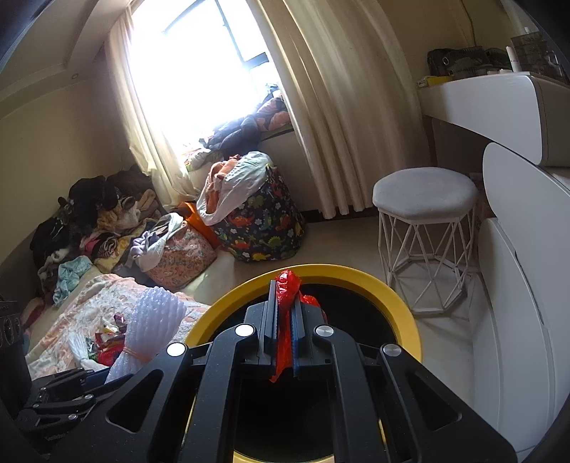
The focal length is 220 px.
What's the depth of the spot at [134, 164] in this frame in m? Answer: About 1.74m
The spot at [254, 120] is further than the spot at [446, 333] by how much in m? Answer: About 0.71m
What is the direct line distance between the spot at [447, 296] and the spot at [124, 202] in m? Answer: About 2.16m
I want the one farther from the camera, the spot at [350, 238] or the spot at [124, 202]. Answer: The spot at [124, 202]
